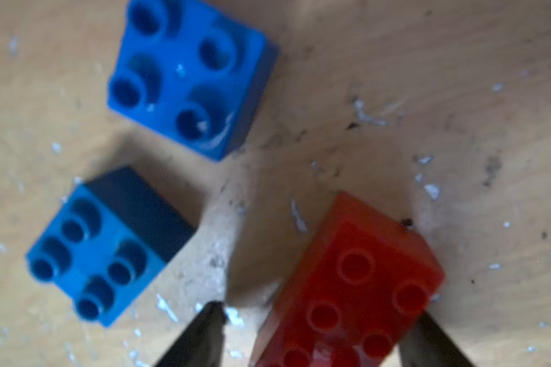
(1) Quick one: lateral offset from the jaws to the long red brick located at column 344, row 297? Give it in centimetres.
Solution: right by 1.1
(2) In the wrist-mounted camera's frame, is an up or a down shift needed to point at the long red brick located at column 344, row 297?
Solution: up
